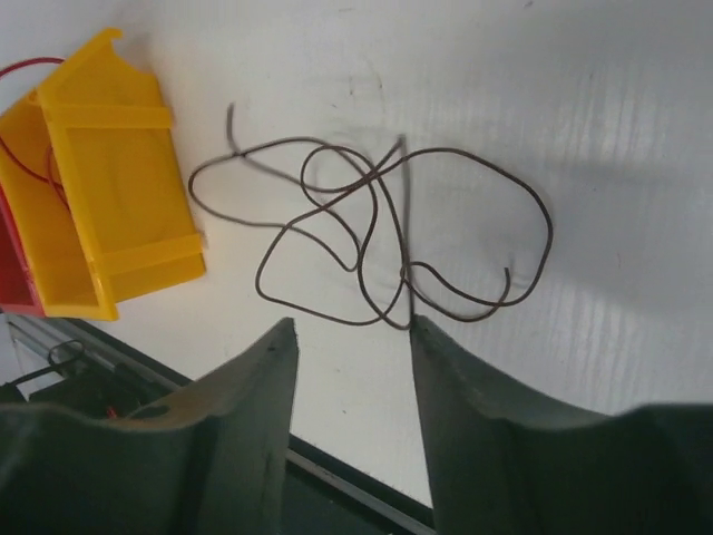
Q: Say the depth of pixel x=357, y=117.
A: 21.6 cm.
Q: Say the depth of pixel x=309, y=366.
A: 28.6 cm.
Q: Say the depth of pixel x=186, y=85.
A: 28.4 cm.
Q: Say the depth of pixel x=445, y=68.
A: 18.4 cm.
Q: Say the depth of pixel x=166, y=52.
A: 28.7 cm.
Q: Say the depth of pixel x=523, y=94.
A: 16.9 cm.
